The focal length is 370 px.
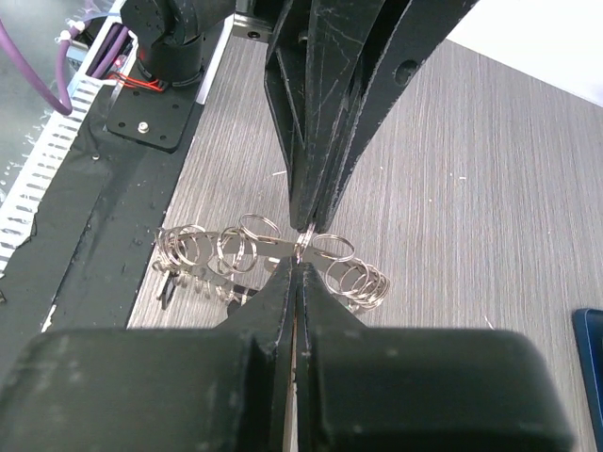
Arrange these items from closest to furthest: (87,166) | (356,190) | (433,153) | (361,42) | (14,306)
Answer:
(361,42), (14,306), (87,166), (356,190), (433,153)

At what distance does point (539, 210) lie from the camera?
499 mm

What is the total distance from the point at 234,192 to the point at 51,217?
0.532 feet

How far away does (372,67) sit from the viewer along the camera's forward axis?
0.127 meters

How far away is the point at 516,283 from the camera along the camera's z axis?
447mm

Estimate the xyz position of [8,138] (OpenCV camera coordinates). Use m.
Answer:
(-0.266, -0.078, 0.330)

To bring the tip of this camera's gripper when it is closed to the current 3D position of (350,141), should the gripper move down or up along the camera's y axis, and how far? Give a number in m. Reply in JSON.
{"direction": "up", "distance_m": 0.051}

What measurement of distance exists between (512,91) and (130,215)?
1.867 ft

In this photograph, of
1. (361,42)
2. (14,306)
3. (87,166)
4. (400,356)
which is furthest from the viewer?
(87,166)

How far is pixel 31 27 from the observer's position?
1.215 ft

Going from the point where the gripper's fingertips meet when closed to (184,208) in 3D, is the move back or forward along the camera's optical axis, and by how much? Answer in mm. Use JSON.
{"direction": "forward", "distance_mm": 207}

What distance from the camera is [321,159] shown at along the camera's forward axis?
0.483ft

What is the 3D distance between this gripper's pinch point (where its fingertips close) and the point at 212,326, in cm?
20.9

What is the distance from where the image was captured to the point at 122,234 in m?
0.332

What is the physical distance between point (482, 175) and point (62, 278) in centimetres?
49.0

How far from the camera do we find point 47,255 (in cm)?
30.7

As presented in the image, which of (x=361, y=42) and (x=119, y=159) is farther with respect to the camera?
(x=119, y=159)

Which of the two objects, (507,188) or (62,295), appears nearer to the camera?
(62,295)

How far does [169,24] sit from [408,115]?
1.025 ft

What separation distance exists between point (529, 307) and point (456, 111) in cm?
27.5

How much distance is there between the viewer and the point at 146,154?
0.362m

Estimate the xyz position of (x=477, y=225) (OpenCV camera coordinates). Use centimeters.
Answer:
(21.7, 0.0, 45.8)

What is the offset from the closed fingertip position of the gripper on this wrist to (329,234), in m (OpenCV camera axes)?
(0.031, -0.009, 0.242)

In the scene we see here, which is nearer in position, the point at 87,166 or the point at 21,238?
the point at 21,238

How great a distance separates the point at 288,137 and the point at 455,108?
423 millimetres

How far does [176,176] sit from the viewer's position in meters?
0.365

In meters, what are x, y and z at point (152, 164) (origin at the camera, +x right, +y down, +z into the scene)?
(-0.148, -0.060, 0.361)
